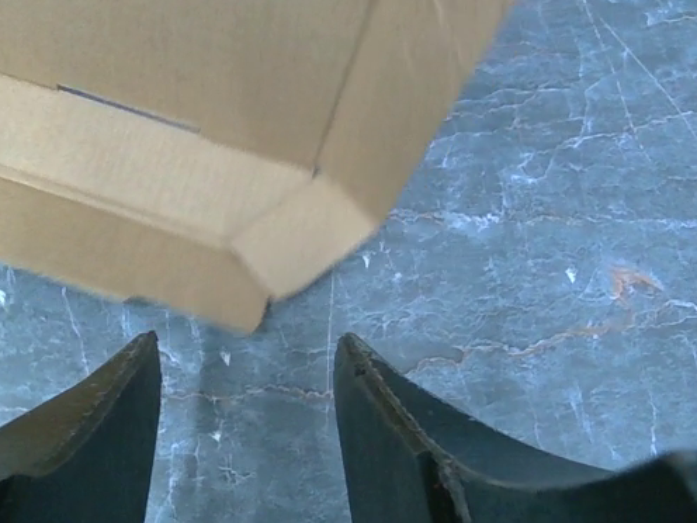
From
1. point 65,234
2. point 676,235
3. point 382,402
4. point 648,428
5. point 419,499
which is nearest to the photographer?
point 419,499

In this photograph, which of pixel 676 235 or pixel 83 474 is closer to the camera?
pixel 83 474

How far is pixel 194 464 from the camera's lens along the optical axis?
0.174 meters

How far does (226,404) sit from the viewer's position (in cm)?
18.2

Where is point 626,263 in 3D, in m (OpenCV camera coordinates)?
(0.096, 0.001, 0.231)

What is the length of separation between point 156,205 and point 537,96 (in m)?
0.149

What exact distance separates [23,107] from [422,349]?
154mm

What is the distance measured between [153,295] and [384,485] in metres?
0.119

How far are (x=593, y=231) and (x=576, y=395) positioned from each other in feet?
0.196

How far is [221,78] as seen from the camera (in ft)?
0.571

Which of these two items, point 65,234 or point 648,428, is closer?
point 65,234

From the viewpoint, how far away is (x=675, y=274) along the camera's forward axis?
23.4cm

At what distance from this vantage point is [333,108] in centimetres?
17.6

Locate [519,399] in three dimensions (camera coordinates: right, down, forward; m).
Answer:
(0.054, 0.045, 0.205)

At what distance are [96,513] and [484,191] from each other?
18.0 centimetres

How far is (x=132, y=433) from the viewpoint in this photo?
101 mm

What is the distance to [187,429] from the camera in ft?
0.580

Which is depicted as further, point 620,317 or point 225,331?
point 620,317

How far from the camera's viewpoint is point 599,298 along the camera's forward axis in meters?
0.224

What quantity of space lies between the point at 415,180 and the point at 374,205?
3.3cm

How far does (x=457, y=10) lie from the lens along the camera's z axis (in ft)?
0.438

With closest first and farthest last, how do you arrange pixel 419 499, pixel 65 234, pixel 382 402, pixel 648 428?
1. pixel 419 499
2. pixel 382 402
3. pixel 65 234
4. pixel 648 428

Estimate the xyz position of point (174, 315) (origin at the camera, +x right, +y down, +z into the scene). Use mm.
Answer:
(-55, 17, 186)
